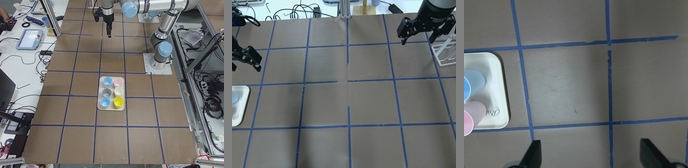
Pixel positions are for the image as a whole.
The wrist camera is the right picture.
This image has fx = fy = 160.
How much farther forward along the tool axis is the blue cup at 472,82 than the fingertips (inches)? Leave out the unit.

9.1

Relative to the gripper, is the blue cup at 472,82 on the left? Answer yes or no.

yes

